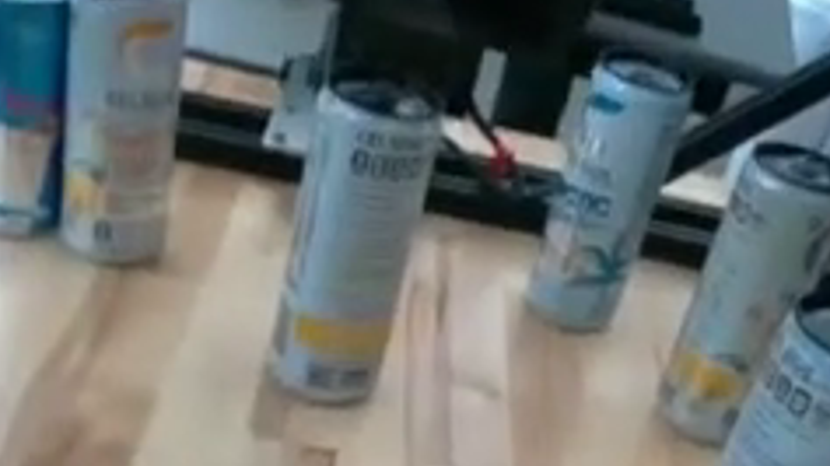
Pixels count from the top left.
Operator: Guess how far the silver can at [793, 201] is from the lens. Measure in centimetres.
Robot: The silver can at [793, 201] is at a depth of 54 centimetres.
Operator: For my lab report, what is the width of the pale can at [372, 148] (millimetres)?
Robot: The pale can at [372, 148] measures 53 millimetres across.
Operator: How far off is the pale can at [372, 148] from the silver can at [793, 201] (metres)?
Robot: The 3D distance between the silver can at [793, 201] and the pale can at [372, 148] comes to 0.20 metres.
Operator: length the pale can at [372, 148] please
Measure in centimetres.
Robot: The length of the pale can at [372, 148] is about 16 centimetres.
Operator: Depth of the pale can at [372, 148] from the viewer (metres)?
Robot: From where the picture was taken, the pale can at [372, 148] is about 0.49 metres away.
